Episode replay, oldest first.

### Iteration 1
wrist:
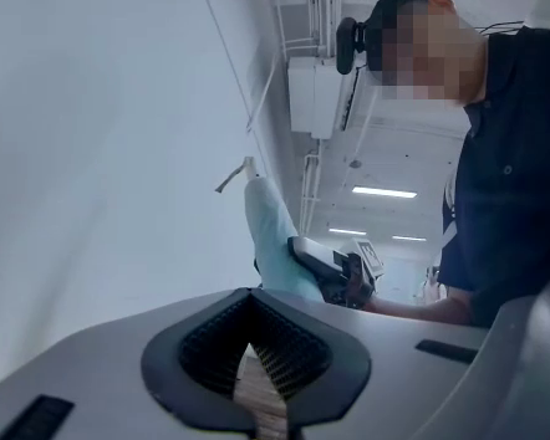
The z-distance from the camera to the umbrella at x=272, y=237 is 0.23 m.
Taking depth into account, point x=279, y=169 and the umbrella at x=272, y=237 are 2.67 m apart.
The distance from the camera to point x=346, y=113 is 1.86 m.

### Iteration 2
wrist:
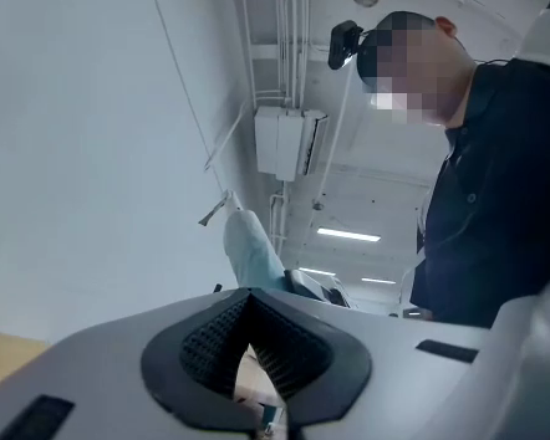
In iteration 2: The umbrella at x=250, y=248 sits 0.24 m from the camera.
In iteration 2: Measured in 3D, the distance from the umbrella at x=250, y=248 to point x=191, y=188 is 1.18 m.
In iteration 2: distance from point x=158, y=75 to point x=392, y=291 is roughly 8.92 m
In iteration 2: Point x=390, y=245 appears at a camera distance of 5.21 m.
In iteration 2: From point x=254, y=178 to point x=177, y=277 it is 2.22 m.
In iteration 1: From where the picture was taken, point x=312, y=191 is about 3.54 m away.
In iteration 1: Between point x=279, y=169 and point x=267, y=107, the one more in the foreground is point x=267, y=107.
